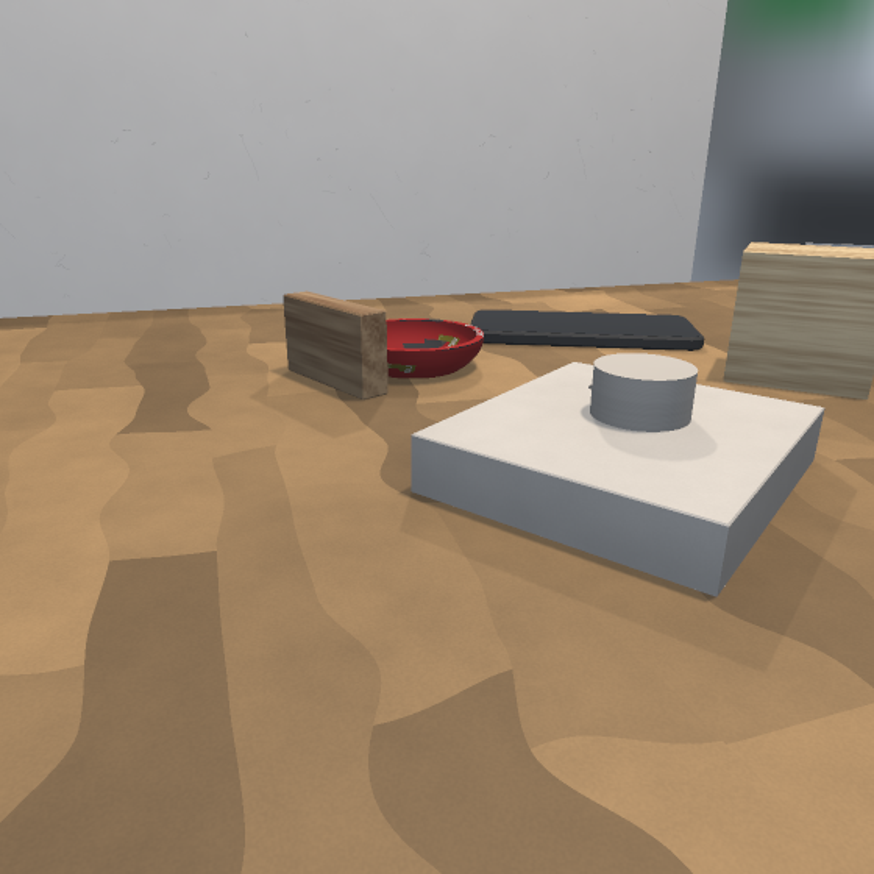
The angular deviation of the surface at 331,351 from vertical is 0 deg.
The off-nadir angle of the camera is 69 deg.
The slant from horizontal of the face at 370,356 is 90 deg.
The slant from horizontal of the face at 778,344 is 90 deg.
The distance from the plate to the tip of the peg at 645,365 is 2 centimetres.
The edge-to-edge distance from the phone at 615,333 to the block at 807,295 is 2 centimetres.
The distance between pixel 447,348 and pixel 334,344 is 6 centimetres.
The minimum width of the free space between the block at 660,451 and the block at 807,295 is 8 centimetres.
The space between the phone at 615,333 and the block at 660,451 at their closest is 11 centimetres.
